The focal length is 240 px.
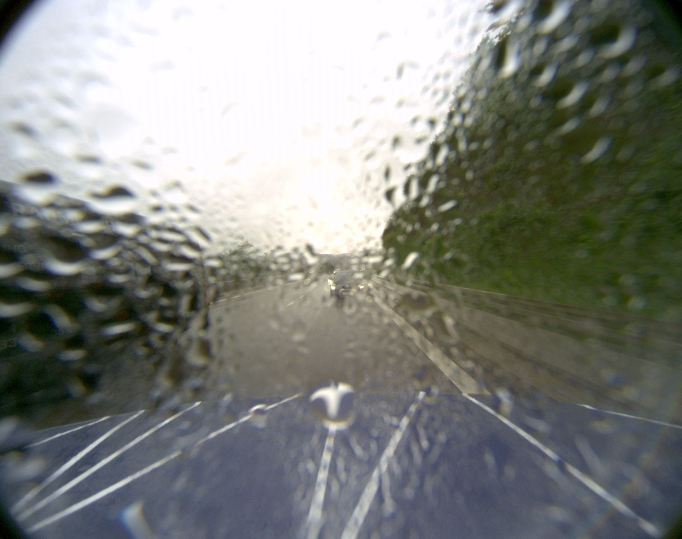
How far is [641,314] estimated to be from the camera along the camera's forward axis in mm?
4244

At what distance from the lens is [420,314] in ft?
24.5

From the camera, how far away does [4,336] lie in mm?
2310

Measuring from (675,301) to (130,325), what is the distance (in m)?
8.80

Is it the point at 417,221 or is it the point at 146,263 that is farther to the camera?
the point at 417,221

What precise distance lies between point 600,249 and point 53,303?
416 inches

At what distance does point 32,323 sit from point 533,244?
13.5 metres

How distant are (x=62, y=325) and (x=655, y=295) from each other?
28.9 ft

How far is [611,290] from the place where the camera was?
4.80m

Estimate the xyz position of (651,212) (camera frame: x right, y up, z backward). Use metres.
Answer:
(7.19, 1.40, -5.58)

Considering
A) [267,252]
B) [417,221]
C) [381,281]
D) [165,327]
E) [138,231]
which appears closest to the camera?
[138,231]

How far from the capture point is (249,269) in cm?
3532

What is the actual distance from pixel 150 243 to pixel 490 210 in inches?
641

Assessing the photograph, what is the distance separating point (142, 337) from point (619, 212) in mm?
11076

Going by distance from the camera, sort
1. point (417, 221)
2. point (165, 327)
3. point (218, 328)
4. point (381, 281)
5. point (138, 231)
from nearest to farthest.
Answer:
point (138, 231) < point (165, 327) < point (218, 328) < point (381, 281) < point (417, 221)

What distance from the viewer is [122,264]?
3673 millimetres

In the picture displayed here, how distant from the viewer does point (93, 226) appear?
326 centimetres

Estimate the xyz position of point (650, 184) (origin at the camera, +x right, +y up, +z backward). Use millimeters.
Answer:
(7022, 2004, -5453)

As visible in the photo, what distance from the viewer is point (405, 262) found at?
2322 cm

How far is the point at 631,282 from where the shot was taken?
196 inches

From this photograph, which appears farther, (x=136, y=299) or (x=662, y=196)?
(x=662, y=196)

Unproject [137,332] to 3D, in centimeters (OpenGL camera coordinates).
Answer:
(-329, -97, -384)
